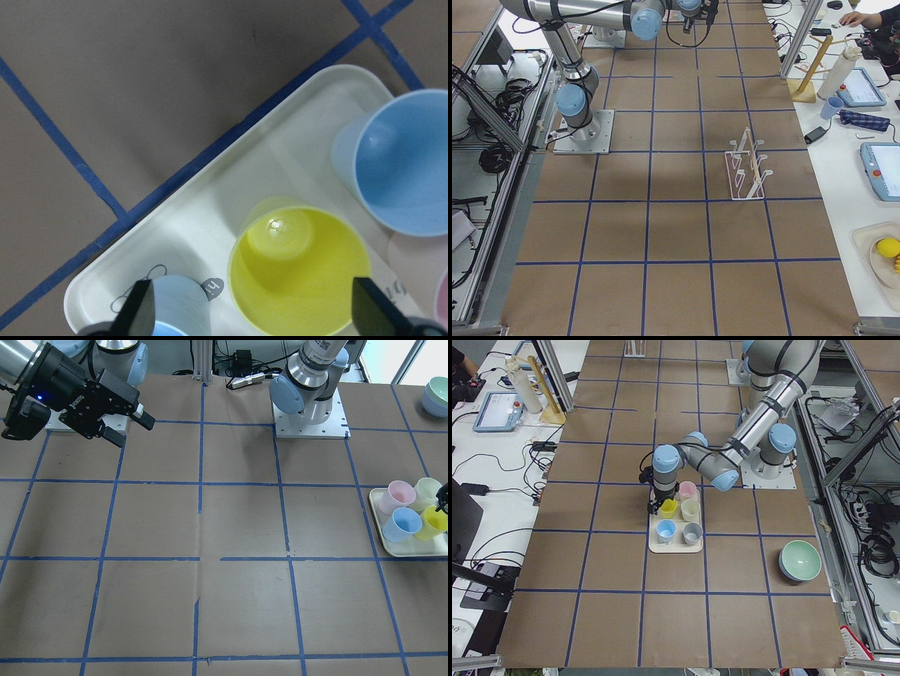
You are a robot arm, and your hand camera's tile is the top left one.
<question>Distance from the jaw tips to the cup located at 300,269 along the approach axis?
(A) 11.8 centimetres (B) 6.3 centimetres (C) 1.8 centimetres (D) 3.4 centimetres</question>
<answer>B</answer>
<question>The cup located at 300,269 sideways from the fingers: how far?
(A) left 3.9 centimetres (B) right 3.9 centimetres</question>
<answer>B</answer>
